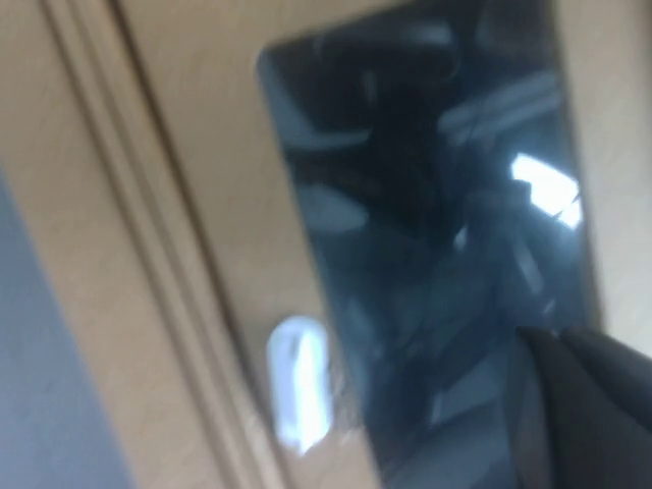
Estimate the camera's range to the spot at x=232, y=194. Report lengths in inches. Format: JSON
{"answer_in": 6.8}
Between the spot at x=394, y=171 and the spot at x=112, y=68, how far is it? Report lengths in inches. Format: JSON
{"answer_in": 3.1}
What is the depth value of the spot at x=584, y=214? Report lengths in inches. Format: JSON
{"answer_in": 7.0}
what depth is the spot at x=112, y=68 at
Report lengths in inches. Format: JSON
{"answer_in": 6.3}
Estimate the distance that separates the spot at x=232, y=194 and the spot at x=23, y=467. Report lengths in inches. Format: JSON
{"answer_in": 4.6}
